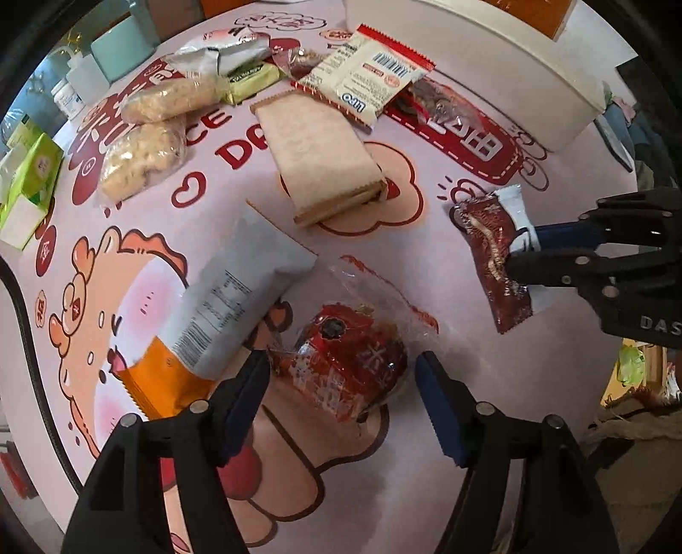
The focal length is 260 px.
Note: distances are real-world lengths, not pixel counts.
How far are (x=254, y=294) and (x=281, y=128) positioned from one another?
0.114 m

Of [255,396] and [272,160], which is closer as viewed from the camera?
[255,396]

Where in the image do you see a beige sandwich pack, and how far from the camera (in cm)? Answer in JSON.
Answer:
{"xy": [320, 154], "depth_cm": 14.2}

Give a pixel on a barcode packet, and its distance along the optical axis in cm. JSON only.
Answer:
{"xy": [367, 77], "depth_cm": 13.8}

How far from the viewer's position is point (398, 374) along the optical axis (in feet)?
0.345

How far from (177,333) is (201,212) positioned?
0.266ft

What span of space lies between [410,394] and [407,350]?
0.98 inches

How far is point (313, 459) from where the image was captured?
4.47 inches

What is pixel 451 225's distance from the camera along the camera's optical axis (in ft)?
0.481

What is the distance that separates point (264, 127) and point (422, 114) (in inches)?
4.36

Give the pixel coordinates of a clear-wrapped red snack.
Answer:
(345,367)

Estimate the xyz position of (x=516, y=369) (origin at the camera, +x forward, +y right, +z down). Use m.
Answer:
(0.125, 0.106, 0.048)

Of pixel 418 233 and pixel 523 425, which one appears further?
pixel 418 233

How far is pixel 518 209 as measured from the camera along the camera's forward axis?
12.3 centimetres

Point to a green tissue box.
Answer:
[30,188]

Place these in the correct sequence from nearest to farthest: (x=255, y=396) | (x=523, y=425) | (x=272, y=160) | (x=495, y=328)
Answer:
(x=523, y=425)
(x=255, y=396)
(x=495, y=328)
(x=272, y=160)

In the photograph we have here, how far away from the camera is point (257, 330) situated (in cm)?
13.0

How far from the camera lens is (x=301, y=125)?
14.8 centimetres

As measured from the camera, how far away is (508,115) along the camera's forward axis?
0.176 metres

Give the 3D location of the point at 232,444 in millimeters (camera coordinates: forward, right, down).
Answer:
(65, -33, 48)

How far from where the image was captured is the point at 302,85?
0.141 metres

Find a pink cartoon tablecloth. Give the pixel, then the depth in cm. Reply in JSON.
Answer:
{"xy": [426, 273], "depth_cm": 13.9}
